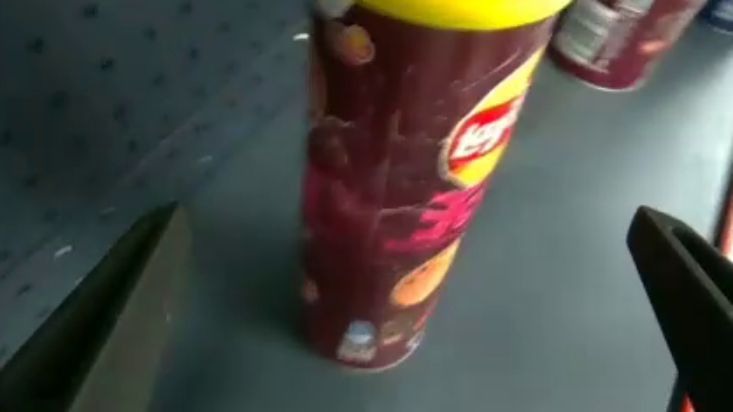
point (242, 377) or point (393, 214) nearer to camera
point (393, 214)

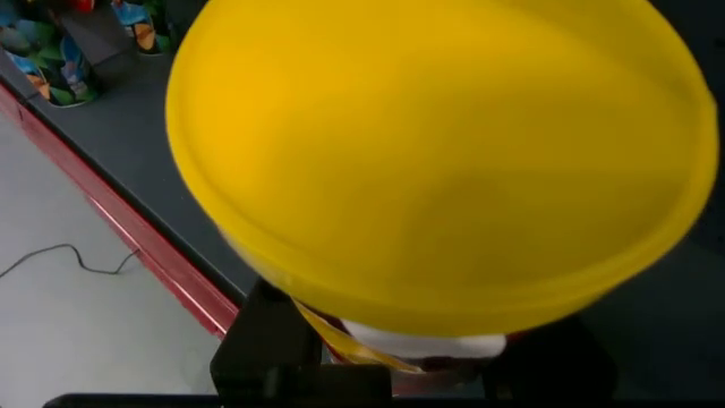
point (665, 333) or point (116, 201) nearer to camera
point (665, 333)

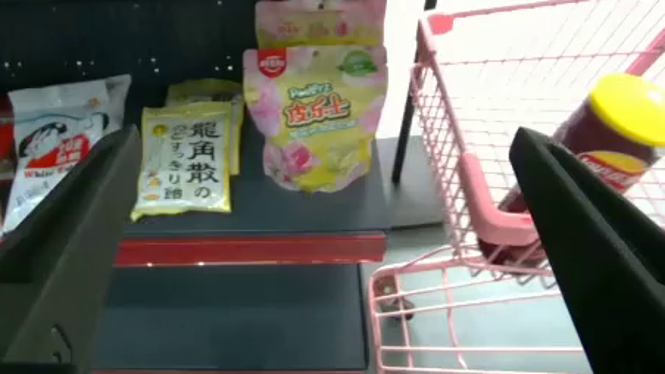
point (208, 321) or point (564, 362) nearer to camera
point (208, 321)

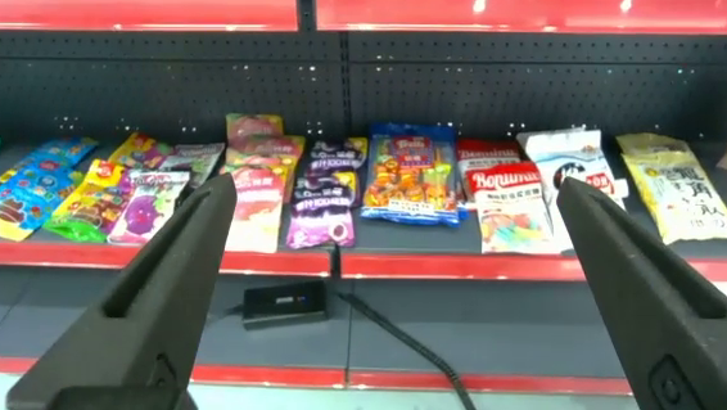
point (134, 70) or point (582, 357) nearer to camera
point (134, 70)

